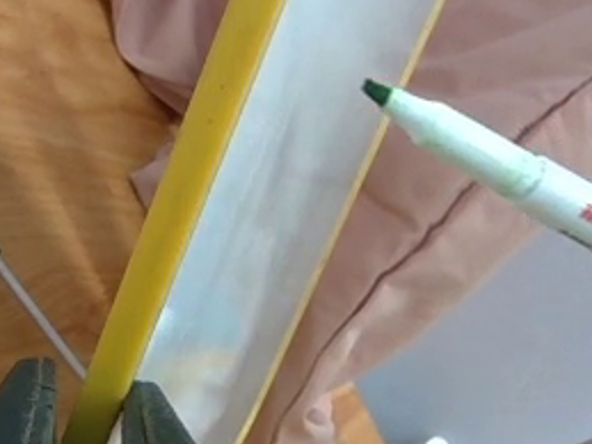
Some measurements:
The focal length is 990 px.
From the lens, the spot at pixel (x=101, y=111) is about 63.0 cm away.
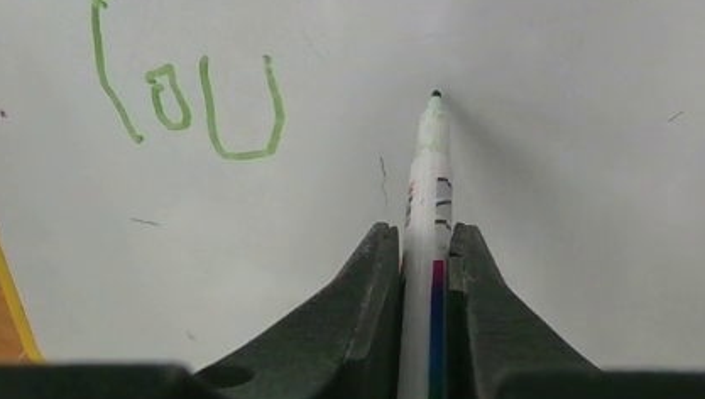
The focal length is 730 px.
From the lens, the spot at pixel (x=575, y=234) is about 21.2 cm away.
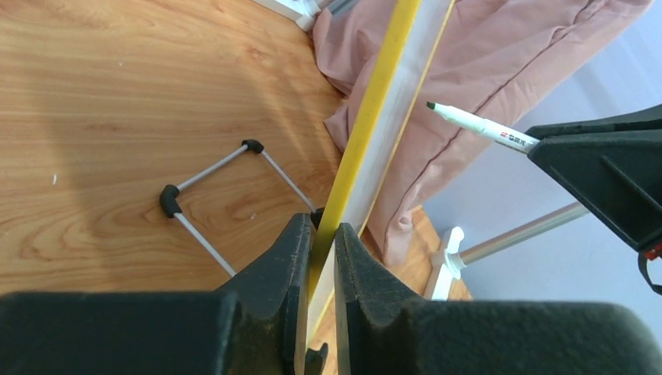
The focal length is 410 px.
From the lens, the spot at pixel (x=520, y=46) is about 45.5 cm away.
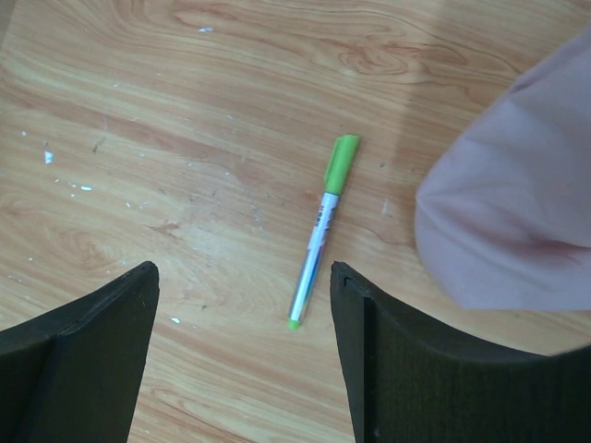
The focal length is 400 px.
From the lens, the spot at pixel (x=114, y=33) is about 28.7 cm away.
